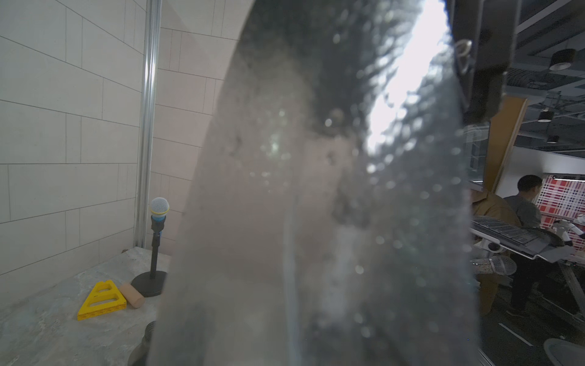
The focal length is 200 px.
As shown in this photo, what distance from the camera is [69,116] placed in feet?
1.826

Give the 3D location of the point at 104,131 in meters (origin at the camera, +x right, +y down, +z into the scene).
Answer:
(-0.572, -0.180, 0.651)

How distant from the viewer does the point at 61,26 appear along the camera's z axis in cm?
50.4

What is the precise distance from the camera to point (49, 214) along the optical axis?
0.557 m

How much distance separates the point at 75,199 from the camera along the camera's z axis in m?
0.609

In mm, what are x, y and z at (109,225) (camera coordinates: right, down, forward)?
(-623, 112, 730)

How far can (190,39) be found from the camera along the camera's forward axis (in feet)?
2.408

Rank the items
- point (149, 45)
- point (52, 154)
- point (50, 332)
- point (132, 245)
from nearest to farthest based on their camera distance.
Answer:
1. point (50, 332)
2. point (52, 154)
3. point (149, 45)
4. point (132, 245)

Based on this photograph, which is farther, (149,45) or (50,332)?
(149,45)

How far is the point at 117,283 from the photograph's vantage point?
63.5 centimetres

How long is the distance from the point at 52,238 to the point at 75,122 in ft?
1.019

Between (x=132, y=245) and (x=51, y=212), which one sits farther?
(x=132, y=245)

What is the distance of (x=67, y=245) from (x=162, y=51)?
0.678 metres

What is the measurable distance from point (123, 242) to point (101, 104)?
471mm

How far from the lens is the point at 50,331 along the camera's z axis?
45.0 cm

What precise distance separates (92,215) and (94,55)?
45.2 cm

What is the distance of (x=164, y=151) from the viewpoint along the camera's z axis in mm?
810

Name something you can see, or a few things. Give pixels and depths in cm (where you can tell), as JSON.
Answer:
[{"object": "wooden cylinder", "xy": [131, 296], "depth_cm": 57.2}, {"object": "microphone stand", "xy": [152, 282], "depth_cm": 64.7}, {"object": "smoky grey spray bottle", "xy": [316, 189]}]
